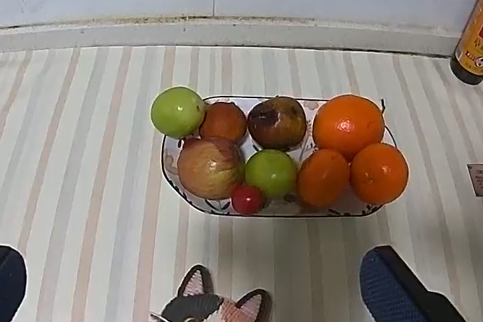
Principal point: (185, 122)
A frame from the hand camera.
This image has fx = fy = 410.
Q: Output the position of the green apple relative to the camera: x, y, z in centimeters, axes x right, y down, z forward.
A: [-1.3, -1.9, 42.7]
